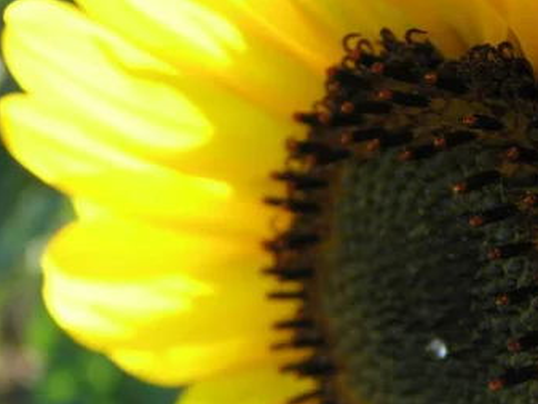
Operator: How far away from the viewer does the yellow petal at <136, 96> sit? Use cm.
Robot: roughly 22.7 centimeters
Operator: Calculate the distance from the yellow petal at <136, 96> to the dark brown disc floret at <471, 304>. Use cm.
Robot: roughly 4.6 centimeters
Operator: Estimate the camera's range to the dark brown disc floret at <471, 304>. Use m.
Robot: roughly 0.217 meters
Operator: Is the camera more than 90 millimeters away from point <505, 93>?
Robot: yes
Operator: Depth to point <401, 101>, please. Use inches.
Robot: roughly 8.6 inches
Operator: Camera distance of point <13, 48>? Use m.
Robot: roughly 0.219 meters
